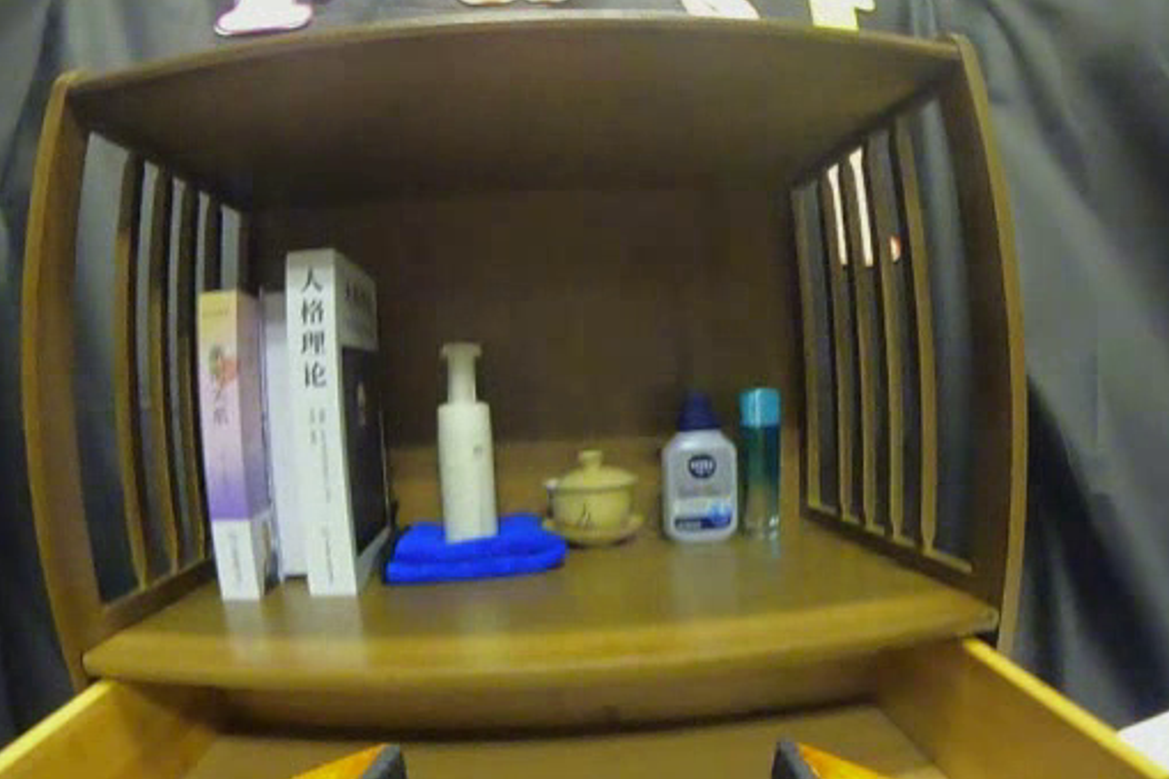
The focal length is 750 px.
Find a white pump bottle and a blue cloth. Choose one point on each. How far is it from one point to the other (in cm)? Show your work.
White pump bottle: pixel (465, 414), depth ~ 59.6 cm
Blue cloth: pixel (527, 548), depth ~ 55.8 cm
Difference in the image plane ~ 12.9 cm
Depth difference = 59.6 - 55.8 = 3.8 cm
Straight-line distance = sqrt(difference in the image plane**2 + depth difference**2) = sqrt(12.9**2 + 3.8**2) = 13.4 cm
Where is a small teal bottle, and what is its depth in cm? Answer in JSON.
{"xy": [761, 398], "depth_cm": 62.6}
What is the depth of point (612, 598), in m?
0.48
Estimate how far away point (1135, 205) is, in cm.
93.7
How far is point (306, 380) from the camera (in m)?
0.48
